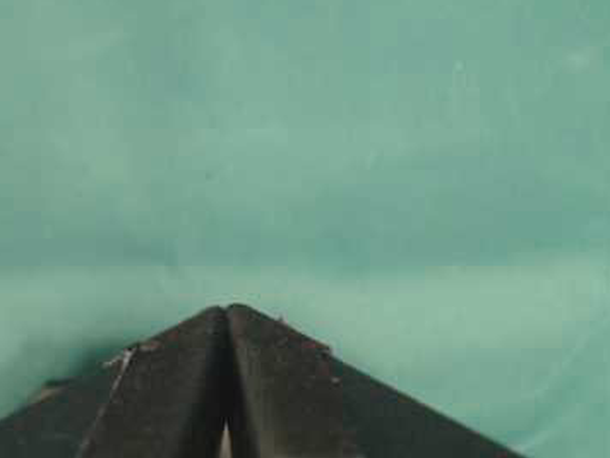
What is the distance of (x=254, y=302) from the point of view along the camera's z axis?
36.9 cm

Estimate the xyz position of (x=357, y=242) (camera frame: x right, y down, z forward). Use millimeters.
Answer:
(17, 5, 368)

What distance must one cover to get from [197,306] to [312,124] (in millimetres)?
70

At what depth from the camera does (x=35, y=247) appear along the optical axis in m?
0.360

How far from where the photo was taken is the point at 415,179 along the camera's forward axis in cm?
36.6

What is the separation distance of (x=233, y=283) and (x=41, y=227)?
6.5 centimetres

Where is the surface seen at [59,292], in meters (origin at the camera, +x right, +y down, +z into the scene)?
(-0.081, 0.021, 0.363)

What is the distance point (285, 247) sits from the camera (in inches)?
14.43

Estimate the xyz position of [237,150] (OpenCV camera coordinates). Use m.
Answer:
(-0.022, -0.025, 0.360)

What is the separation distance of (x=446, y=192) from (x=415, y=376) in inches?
2.47

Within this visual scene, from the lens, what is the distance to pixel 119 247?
1.188 ft

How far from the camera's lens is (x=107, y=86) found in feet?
1.156

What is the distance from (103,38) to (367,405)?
0.267m

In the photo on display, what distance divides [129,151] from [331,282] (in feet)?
0.258

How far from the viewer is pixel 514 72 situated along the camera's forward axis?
0.363m

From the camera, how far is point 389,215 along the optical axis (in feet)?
1.205

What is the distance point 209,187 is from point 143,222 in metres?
0.025

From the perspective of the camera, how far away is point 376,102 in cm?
36.1
